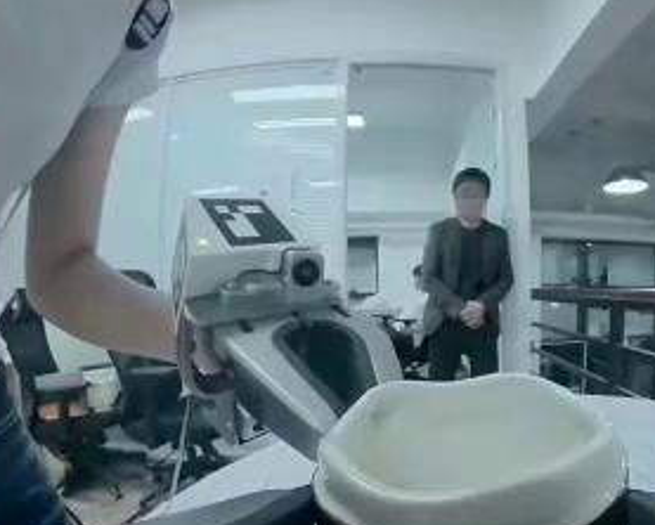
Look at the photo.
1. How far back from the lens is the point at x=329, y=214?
206.3 cm
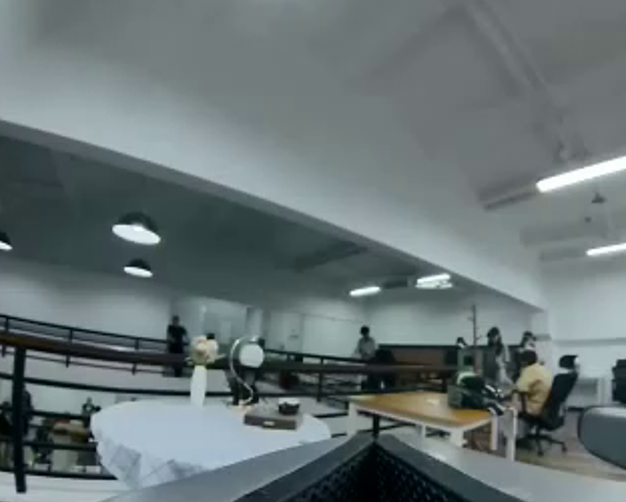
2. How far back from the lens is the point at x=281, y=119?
254.9 cm
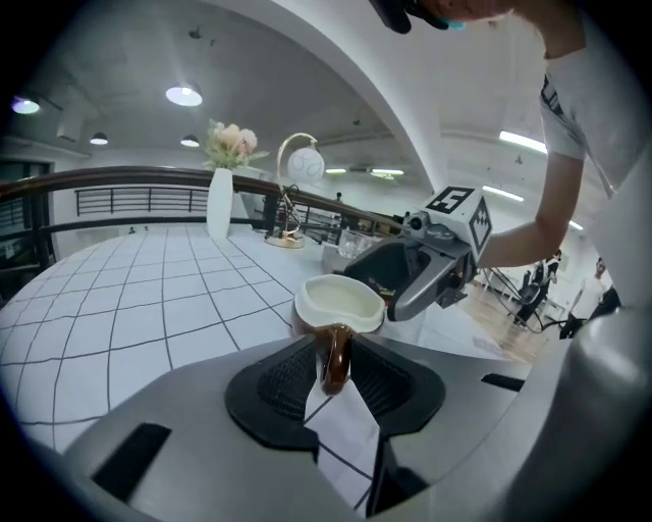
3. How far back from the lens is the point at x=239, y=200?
429.6 cm
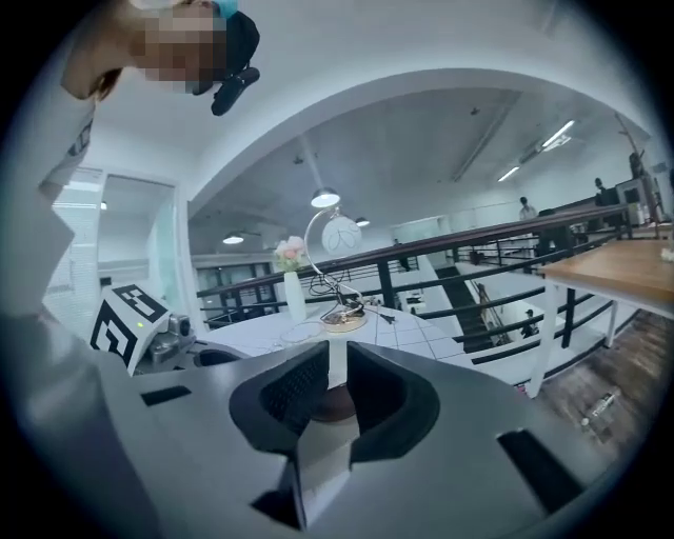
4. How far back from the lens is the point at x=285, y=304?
112.8 cm
